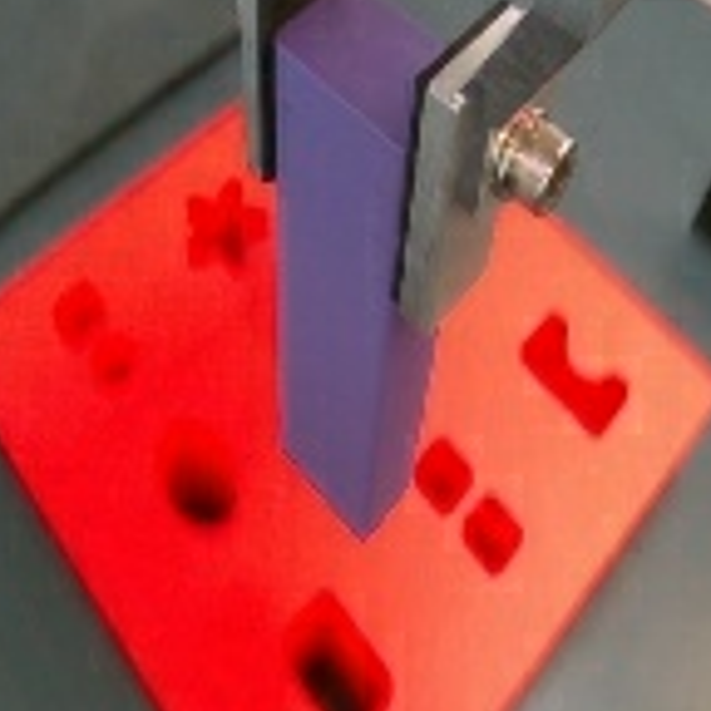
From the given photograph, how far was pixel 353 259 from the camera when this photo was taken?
14.3cm

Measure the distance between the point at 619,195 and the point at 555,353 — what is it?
5.18 inches

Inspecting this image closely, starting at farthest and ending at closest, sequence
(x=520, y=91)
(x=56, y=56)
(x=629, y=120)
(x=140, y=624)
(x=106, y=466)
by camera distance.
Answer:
(x=629, y=120) > (x=56, y=56) > (x=106, y=466) > (x=140, y=624) > (x=520, y=91)

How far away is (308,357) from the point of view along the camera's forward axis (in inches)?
6.82

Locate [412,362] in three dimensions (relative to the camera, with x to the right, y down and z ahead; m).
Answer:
(0.012, 0.001, 0.165)

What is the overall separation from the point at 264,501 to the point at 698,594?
0.191m

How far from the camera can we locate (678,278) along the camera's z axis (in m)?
0.412

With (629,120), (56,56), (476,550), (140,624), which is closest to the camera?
(140,624)

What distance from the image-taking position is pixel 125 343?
0.313m

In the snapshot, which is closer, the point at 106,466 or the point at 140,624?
the point at 140,624

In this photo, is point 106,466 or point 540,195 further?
point 106,466

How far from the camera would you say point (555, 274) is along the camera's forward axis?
34.2 centimetres

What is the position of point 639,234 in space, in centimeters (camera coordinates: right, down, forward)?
(15.2, -4.9, 42.4)

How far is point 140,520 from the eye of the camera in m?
0.279

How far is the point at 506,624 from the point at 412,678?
3.7 cm

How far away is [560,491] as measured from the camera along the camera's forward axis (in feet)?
0.974

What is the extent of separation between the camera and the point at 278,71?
0.135 m

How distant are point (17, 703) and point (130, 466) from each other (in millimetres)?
86

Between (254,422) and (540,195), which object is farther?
(254,422)

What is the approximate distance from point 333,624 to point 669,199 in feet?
0.897

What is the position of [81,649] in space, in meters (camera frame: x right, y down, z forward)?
(-0.111, 0.089, 0.305)

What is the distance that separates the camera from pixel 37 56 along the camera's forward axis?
1.290 ft

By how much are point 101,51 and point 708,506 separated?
1.145 feet
